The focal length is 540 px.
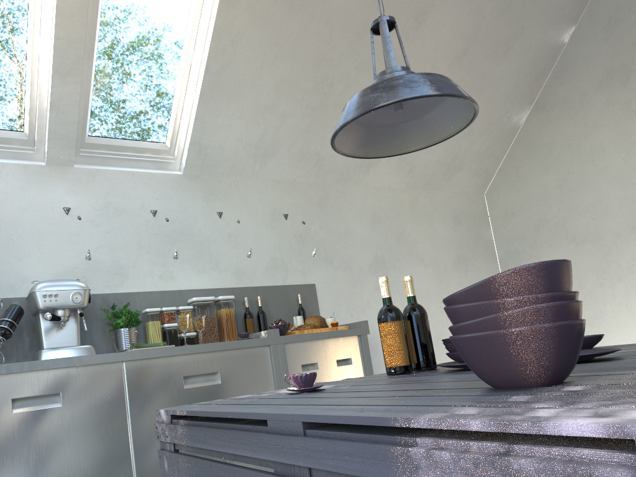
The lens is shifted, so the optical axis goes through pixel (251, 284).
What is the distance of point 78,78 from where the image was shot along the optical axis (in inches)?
133

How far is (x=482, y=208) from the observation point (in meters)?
5.73

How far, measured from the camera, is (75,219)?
363 cm

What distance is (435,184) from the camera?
17.6 ft

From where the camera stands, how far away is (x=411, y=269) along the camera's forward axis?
5.05 m

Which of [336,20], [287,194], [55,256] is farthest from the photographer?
[287,194]

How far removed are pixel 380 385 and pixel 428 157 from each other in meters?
4.11

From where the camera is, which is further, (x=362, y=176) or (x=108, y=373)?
(x=362, y=176)

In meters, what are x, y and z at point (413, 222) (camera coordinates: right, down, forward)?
(1.56, -0.60, 5.19)

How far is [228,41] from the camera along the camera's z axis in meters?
3.63

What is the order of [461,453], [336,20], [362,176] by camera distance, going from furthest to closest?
[362,176] > [336,20] > [461,453]

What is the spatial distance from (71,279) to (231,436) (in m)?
2.60

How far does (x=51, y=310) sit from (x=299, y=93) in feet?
7.91

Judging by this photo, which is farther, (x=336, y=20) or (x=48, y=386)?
(x=336, y=20)

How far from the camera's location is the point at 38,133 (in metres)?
3.55

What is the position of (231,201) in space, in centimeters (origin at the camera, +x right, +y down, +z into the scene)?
(-14, -65, 425)

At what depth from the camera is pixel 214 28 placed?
354 centimetres

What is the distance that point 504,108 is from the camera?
5141 mm

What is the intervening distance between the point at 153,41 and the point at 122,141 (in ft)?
2.35

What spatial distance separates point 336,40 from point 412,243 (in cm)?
202

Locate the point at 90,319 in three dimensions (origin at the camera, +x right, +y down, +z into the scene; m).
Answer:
(-1.05, 0.23, 3.54)

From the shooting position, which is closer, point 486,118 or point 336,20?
point 336,20

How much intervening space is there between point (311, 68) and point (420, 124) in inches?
98.4
